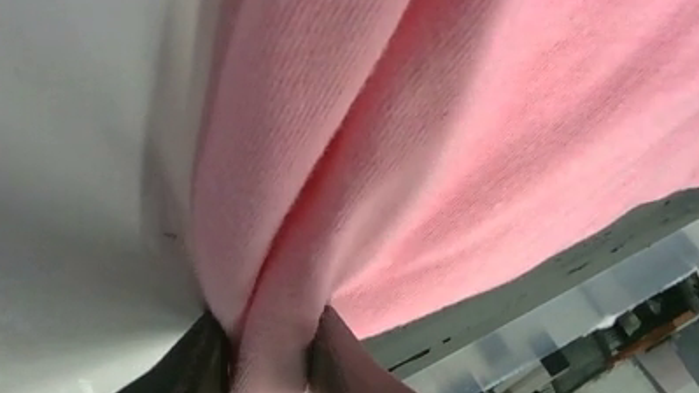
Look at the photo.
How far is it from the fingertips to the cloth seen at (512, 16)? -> 0.087 m
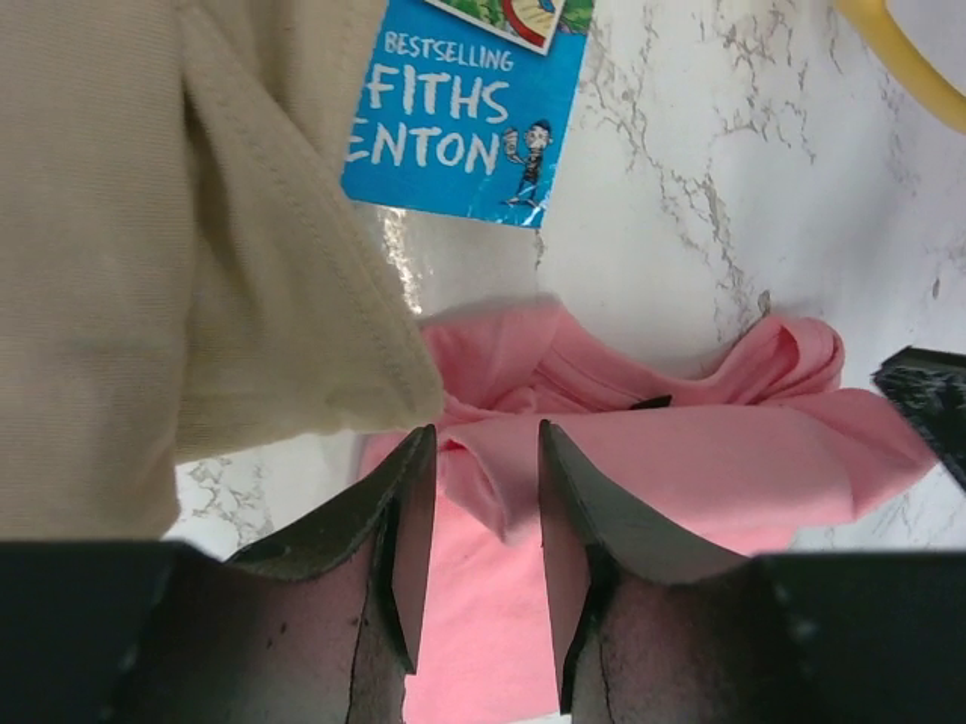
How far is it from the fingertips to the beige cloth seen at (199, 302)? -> 0.072 m
